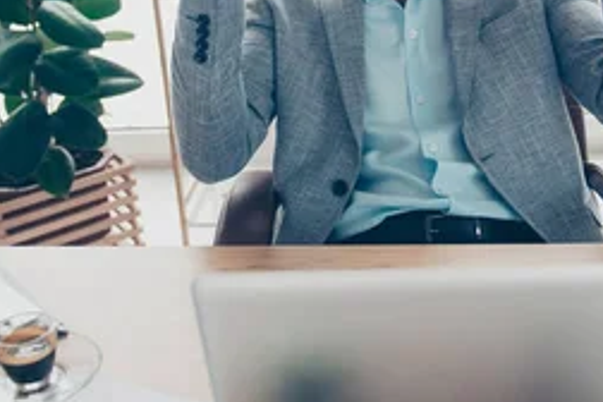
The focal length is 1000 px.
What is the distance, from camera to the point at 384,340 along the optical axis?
0.78 meters

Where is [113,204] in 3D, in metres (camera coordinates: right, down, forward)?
(-0.45, 0.01, 2.47)

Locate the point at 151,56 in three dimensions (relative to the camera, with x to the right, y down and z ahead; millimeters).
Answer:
(-507, -497, 3440)

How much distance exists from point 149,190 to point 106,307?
6.83ft

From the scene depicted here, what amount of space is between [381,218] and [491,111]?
0.24 metres

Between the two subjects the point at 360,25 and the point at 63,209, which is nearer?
the point at 360,25

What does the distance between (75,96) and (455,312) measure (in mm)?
1553

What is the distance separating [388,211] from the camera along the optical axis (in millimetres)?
1568

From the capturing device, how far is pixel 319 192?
1558 mm

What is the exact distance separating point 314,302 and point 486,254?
464 mm

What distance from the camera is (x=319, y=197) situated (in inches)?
61.2

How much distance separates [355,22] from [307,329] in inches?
34.5

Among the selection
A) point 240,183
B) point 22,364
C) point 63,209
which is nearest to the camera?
point 22,364

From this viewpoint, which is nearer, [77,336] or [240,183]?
[77,336]

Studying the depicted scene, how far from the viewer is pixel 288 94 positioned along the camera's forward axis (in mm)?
1593

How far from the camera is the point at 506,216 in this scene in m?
1.54

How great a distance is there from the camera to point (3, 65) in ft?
6.68

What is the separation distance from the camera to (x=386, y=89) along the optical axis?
1.62 meters

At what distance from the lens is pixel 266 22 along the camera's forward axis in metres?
1.61

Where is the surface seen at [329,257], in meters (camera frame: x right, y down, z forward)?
(0.03, 0.07, 1.22)

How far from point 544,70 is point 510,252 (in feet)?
1.56

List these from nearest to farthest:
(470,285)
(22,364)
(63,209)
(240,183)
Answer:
1. (470,285)
2. (22,364)
3. (240,183)
4. (63,209)

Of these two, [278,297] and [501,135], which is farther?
[501,135]
